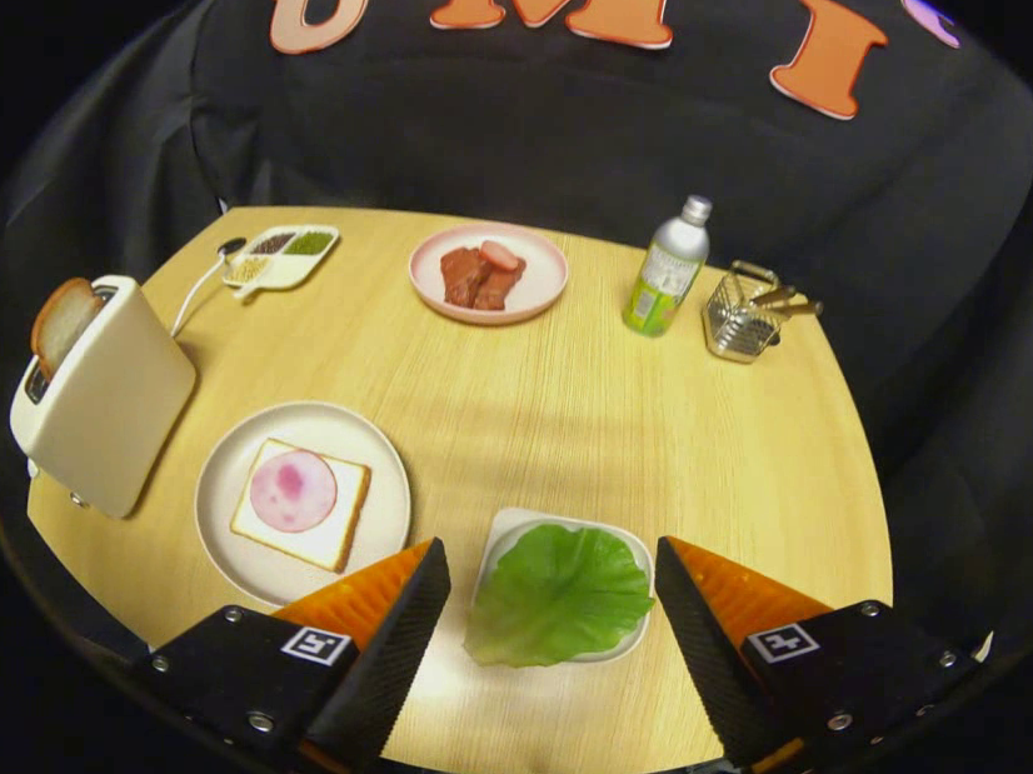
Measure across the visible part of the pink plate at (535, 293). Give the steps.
Actual size ≈ 20.6 cm
Edges: (410, 273), (567, 273)
Size in pixels = 567 - 410 = 157 px
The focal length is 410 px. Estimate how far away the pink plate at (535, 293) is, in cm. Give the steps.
Depth = focal length * actual size / size in pixels = 410 * 20.6 / 157 = 53.8 cm
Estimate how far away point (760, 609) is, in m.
0.09
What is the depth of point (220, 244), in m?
0.51
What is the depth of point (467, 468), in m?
0.34
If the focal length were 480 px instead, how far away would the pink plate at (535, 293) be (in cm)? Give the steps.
Depth = focal length * actual size / size in pixels = 480 * 20.6 / 157 = 63.0 cm
